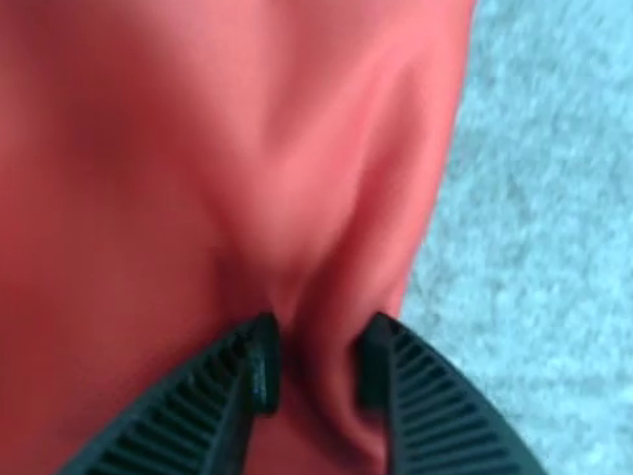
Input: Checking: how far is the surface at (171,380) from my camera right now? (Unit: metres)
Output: I'd say 0.105 metres.
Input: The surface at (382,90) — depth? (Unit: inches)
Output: 5.0 inches from the camera.
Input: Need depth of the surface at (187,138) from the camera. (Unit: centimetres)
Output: Estimated at 13.3 centimetres.
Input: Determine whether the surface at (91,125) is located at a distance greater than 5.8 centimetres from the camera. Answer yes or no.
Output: Yes.
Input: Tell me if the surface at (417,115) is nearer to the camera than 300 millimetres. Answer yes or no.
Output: Yes.
